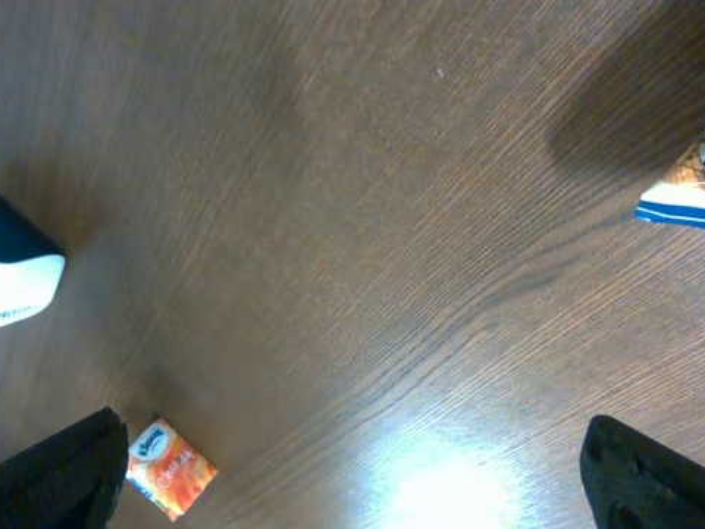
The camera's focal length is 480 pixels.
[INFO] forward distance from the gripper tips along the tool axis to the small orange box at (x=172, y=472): 9.4 inches
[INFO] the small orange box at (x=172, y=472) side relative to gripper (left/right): left
